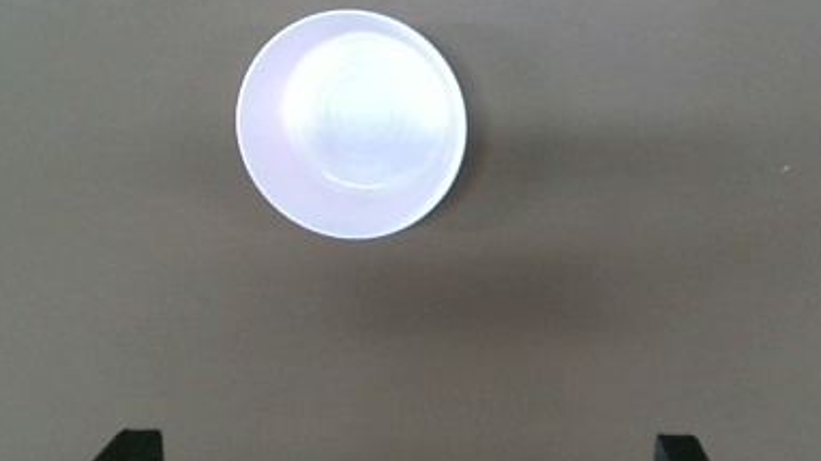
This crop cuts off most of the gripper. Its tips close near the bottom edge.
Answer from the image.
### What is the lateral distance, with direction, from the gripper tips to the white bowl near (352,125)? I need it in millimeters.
Should be 55 millimeters left.

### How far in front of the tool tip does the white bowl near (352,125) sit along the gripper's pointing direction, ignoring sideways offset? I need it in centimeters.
About 31.6 centimeters along the axis.

